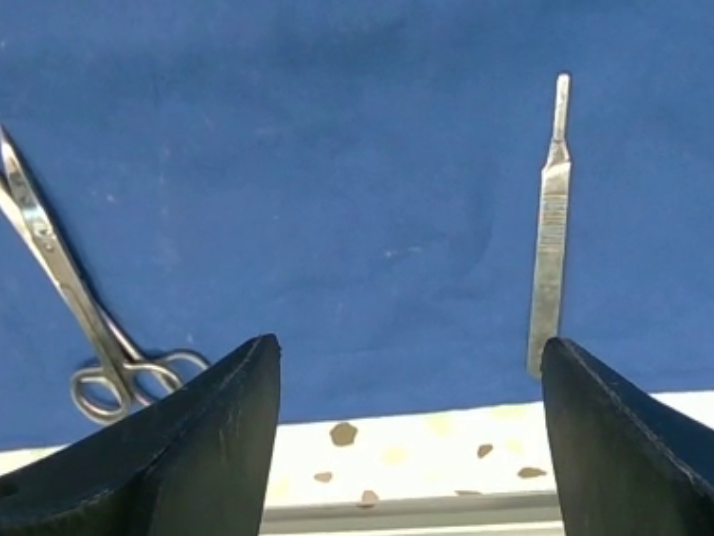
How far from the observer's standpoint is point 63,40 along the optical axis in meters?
0.248

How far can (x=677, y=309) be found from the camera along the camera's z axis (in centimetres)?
26.8

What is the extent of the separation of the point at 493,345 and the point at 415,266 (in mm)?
47

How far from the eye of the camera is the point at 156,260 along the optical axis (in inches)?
11.67

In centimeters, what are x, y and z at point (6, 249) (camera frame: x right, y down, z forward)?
(-13.8, -0.8, 30.5)

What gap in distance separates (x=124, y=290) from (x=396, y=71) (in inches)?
5.77

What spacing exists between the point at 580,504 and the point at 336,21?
0.549ft

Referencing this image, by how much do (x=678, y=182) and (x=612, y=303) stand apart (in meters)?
0.054

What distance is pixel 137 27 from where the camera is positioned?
24.2 cm

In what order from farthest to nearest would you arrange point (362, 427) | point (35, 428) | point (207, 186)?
point (35, 428)
point (362, 427)
point (207, 186)

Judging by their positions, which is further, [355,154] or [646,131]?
[355,154]

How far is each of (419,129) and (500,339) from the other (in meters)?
0.094

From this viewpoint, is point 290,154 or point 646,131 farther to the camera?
point 290,154

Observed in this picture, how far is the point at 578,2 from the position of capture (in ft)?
0.708

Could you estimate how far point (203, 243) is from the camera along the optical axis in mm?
289

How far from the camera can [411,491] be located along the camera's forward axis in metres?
0.355

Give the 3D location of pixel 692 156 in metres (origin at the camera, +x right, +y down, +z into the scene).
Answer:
(0.111, -0.037, 0.237)

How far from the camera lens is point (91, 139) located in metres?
0.269

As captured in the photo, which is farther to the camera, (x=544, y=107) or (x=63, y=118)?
(x=63, y=118)

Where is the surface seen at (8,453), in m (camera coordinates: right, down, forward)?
(-0.172, 0.092, 0.381)

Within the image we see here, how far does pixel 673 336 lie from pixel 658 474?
8.47 inches

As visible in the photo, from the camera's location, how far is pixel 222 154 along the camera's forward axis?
0.264m

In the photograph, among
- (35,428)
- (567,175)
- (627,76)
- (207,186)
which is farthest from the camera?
(35,428)
